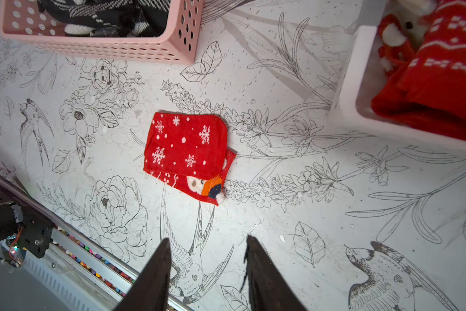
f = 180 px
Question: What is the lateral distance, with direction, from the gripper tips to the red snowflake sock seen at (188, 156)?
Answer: 2.8 centimeters to the left

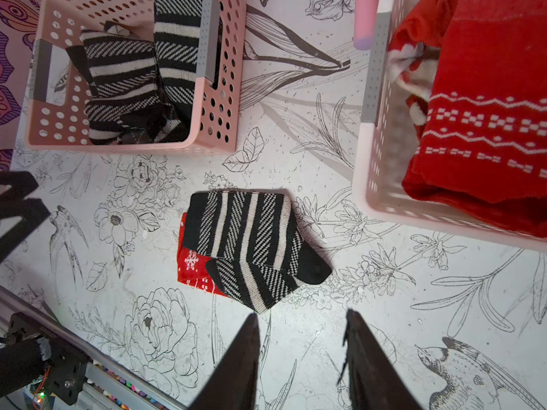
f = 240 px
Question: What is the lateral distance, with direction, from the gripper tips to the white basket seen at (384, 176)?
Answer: 8.2 centimeters to the right

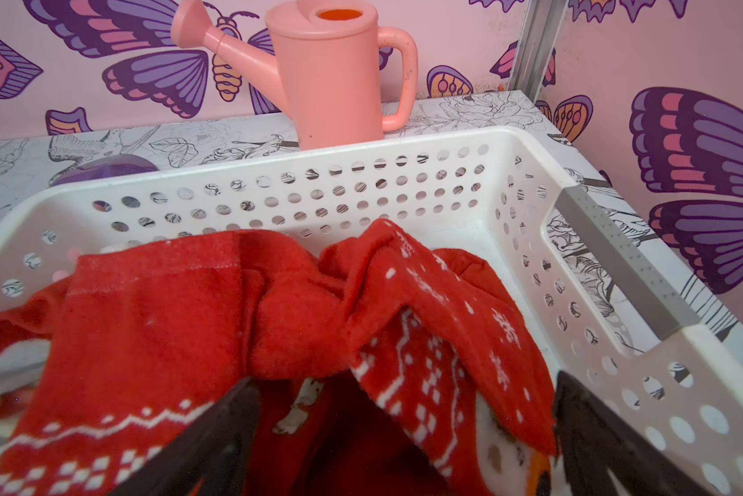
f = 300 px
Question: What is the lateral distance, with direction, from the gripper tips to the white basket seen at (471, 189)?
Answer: 5.0 centimeters to the right

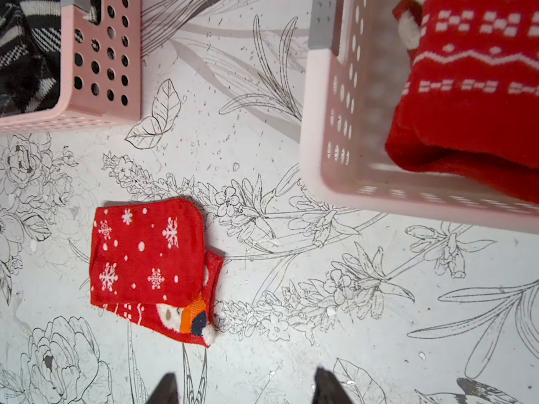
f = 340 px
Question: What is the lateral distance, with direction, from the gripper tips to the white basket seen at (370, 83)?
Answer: 7.8 centimeters to the right

